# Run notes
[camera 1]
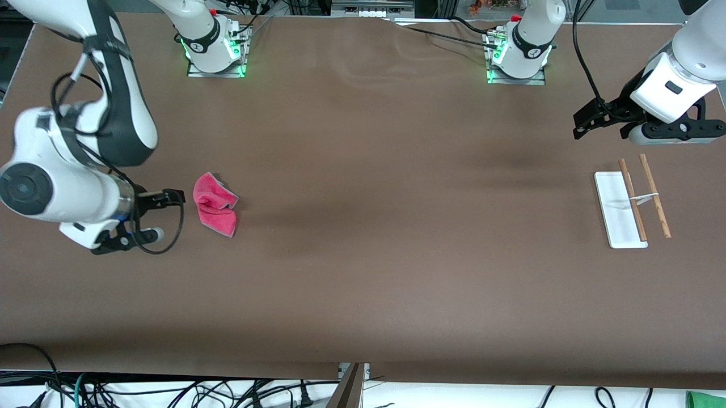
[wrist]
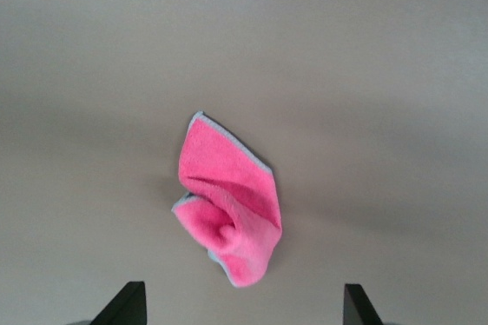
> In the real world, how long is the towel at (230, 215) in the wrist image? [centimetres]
15.4 centimetres.
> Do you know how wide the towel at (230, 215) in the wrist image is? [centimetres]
10.3 centimetres.
